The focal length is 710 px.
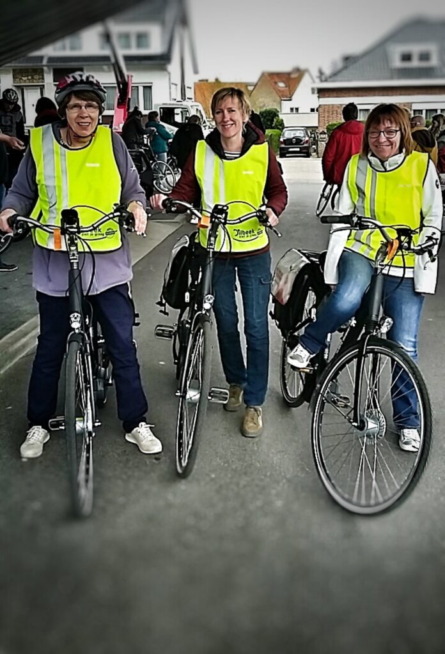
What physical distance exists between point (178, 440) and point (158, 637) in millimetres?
1338

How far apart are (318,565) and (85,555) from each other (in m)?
0.89

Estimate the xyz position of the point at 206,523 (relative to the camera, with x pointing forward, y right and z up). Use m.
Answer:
(3.04, -0.07, -0.83)

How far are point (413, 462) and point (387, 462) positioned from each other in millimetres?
130

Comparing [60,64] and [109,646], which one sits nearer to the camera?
[109,646]

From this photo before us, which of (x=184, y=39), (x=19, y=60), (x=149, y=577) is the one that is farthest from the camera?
(x=19, y=60)

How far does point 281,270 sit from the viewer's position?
4.08m

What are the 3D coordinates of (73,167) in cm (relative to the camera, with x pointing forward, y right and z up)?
(328, -69, 73)

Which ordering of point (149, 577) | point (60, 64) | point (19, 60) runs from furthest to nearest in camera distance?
point (19, 60) > point (60, 64) > point (149, 577)

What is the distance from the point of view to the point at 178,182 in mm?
3756

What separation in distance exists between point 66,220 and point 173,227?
858 centimetres

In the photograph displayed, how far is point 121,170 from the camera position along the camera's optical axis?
341 centimetres

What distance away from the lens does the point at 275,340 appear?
583 centimetres

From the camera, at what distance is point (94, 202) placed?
3.36 meters

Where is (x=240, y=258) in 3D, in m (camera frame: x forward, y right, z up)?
(3.75, 0.10, 0.36)

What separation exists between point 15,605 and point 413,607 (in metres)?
1.36

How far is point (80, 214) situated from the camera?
3348mm

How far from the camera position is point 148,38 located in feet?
7.04

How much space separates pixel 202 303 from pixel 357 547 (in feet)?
4.55

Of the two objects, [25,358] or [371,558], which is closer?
[371,558]

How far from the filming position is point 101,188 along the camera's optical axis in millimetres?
3348

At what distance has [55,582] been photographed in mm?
2541

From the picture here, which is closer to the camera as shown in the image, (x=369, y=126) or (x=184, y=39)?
(x=184, y=39)
